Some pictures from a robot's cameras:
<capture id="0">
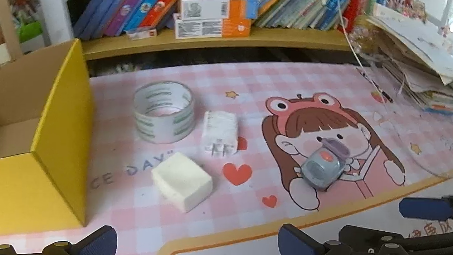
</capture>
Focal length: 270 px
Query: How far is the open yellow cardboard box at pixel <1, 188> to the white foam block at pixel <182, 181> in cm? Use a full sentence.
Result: The straight-line distance between the open yellow cardboard box at pixel <1, 188> and the white foam block at pixel <182, 181> is 17.3 cm.
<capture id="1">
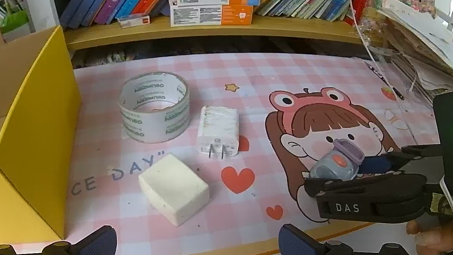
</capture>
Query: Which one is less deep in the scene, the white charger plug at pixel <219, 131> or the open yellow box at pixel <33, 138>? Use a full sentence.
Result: The white charger plug at pixel <219, 131> and the open yellow box at pixel <33, 138> differ in depth, and the closer of them is the open yellow box.
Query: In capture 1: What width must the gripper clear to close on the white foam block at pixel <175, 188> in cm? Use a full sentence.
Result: The width across the white foam block at pixel <175, 188> works out to 5.8 cm.
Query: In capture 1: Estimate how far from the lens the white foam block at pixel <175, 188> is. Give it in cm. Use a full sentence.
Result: By my estimate, the white foam block at pixel <175, 188> is 22.3 cm from the camera.
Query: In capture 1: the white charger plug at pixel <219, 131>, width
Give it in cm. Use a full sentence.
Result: The white charger plug at pixel <219, 131> is approximately 4.2 cm in width.
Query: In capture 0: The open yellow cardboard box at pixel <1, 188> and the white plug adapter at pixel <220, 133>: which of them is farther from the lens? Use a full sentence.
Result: Between the white plug adapter at pixel <220, 133> and the open yellow cardboard box at pixel <1, 188>, the one that lies farther from the camera is the white plug adapter.
